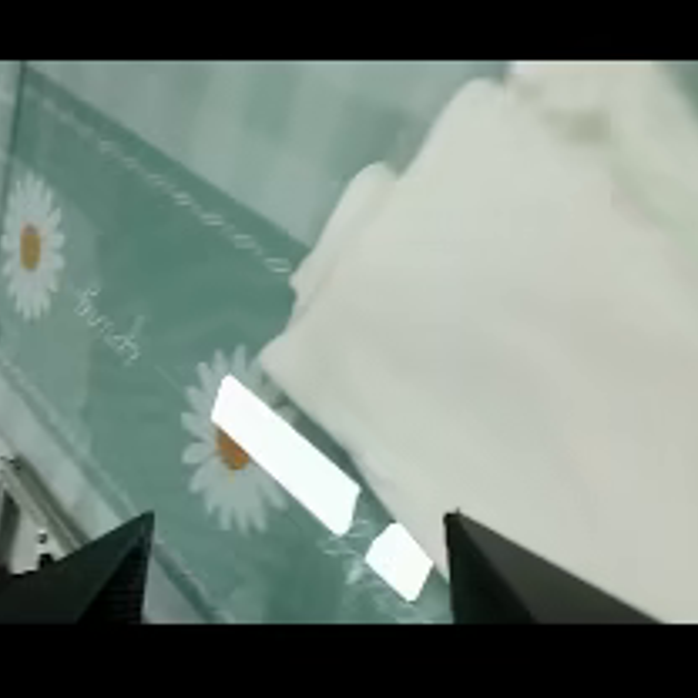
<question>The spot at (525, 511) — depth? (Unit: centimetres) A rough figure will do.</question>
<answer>36 cm</answer>
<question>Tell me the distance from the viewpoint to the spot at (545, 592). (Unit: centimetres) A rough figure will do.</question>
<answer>15 cm</answer>
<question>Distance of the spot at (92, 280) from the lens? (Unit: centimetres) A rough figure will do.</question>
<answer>60 cm</answer>
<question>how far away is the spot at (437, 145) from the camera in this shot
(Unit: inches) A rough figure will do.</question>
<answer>14 in</answer>
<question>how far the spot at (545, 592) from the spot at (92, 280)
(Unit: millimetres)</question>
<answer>528 mm</answer>
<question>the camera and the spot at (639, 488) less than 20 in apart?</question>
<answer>yep</answer>
